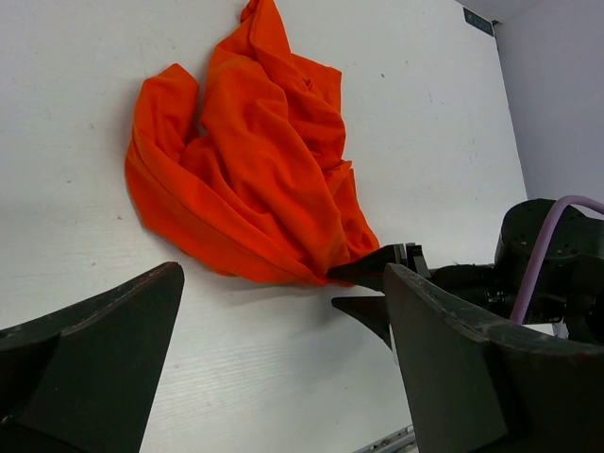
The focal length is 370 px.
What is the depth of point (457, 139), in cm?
63.1
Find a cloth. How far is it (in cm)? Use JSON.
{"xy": [255, 195], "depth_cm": 31.7}
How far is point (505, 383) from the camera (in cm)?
6.3
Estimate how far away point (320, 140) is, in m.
0.395
